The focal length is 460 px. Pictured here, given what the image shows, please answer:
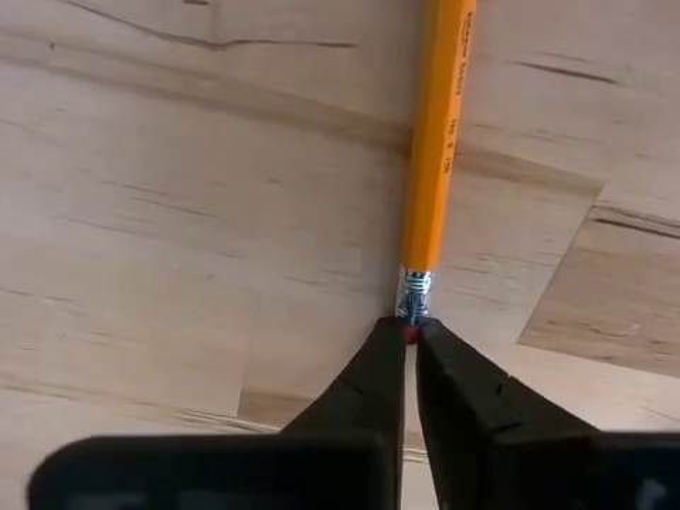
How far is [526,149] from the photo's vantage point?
0.282ft

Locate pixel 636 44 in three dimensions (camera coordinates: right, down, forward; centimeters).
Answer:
(5.2, -3.7, 7.6)

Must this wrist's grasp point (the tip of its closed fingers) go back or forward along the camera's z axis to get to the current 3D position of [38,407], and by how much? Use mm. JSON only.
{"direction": "forward", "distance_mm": 20}

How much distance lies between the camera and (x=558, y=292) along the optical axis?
0.334 ft

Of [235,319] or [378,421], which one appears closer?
[378,421]

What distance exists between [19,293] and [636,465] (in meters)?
0.12

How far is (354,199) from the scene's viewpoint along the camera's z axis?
0.09 metres

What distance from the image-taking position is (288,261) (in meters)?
0.10

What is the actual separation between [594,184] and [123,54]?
0.299 feet

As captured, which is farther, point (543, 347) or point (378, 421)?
point (543, 347)

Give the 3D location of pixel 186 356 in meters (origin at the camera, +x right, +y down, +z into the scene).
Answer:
(-0.038, 0.025, 0.117)

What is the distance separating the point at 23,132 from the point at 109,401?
0.07 metres

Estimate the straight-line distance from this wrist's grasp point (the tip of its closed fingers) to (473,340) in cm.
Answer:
1.5

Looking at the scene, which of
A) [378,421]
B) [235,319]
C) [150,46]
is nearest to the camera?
[378,421]

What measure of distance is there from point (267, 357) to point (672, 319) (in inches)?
3.90

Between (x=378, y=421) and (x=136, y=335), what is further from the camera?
(x=136, y=335)

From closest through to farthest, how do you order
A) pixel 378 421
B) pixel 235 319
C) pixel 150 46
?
pixel 378 421
pixel 150 46
pixel 235 319

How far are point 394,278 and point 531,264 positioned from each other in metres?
0.03

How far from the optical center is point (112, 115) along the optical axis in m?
0.09

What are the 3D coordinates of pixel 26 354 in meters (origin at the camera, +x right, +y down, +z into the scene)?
(-0.078, 0.025, 0.119)

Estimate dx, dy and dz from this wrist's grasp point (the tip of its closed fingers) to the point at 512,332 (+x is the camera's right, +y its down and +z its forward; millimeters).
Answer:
(23, 0, 0)

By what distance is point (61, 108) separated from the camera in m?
0.09

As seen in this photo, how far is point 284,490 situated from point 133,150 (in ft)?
0.25

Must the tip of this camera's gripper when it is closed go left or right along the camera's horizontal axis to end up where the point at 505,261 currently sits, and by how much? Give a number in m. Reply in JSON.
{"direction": "right", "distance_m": 0.018}

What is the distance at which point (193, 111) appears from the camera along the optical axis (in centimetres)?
8.6

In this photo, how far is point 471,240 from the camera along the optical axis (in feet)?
0.32

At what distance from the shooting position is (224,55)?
8.1cm
